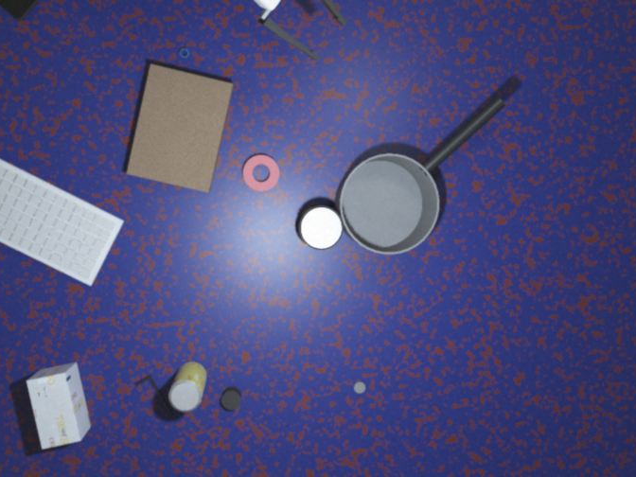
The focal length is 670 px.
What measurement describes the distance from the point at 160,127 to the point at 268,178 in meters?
0.21

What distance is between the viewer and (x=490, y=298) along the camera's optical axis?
1.26 m

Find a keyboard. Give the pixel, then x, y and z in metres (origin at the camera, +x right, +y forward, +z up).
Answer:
(27, 214), at (-0.509, 1.156, 0.042)

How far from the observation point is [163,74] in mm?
1150

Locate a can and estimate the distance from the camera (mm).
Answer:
[187, 387], 1080 mm

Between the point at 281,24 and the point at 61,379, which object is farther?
the point at 281,24

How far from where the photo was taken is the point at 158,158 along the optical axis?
1156mm

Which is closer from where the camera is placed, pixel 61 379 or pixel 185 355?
pixel 61 379

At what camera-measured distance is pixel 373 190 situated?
1225mm

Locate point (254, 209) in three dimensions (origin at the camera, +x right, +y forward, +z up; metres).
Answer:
(-0.116, 1.209, 0.052)

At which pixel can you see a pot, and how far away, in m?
(398, 194), 1.230 m

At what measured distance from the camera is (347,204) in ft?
4.01

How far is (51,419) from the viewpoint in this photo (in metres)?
1.12

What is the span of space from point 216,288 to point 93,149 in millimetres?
331

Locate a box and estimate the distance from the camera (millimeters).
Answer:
(180,128), 1157 millimeters

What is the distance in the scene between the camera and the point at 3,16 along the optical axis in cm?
114.8

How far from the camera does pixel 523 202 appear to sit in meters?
1.26

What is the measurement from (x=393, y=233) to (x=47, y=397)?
0.67m

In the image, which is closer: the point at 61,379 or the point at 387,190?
the point at 61,379

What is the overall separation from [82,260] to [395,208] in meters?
0.57

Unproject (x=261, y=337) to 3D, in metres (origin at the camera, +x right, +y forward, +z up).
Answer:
(-0.103, 1.222, -0.181)
